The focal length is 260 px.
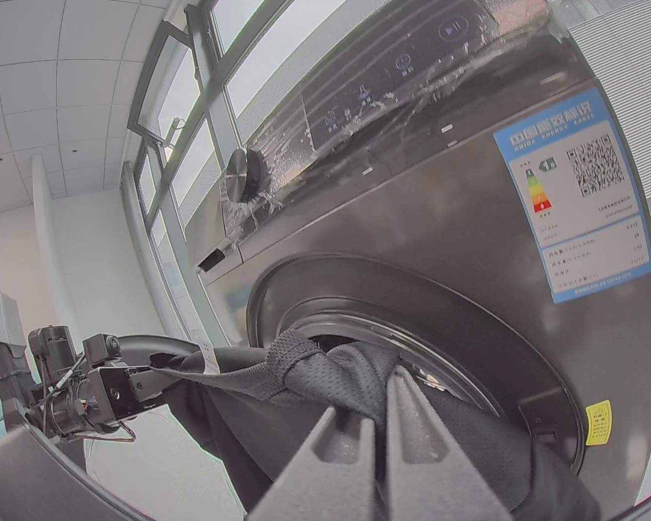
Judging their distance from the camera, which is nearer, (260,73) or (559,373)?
(559,373)

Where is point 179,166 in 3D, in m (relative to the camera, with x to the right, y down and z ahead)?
(-1.488, -0.879, 2.329)

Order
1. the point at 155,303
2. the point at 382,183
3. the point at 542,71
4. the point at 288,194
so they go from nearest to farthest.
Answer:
the point at 542,71 → the point at 382,183 → the point at 288,194 → the point at 155,303

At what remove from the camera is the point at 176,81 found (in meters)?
1.915

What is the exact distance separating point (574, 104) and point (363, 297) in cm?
21.2

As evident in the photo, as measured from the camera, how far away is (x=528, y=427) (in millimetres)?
157

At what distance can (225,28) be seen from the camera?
136.4 centimetres

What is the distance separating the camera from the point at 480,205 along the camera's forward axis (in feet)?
0.428

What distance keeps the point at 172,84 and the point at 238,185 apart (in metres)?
2.756

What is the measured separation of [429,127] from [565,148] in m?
0.080

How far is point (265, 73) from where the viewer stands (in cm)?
124.0

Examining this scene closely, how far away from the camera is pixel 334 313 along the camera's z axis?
26.2 cm

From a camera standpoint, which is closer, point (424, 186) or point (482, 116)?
point (482, 116)

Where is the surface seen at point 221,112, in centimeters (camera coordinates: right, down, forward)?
(-71.3, -93.1, 148.0)

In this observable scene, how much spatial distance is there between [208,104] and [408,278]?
182.1 centimetres

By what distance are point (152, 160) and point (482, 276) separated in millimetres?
3435

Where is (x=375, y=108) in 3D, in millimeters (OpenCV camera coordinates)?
(29, -97, 145)

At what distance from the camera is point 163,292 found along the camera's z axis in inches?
136.88

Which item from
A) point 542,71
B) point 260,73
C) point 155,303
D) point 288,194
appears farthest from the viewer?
point 155,303

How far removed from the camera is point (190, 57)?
165.4 centimetres

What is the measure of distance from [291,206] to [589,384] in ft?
0.921

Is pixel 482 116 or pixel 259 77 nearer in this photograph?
pixel 482 116

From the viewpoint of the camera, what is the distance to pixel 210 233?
0.369 meters
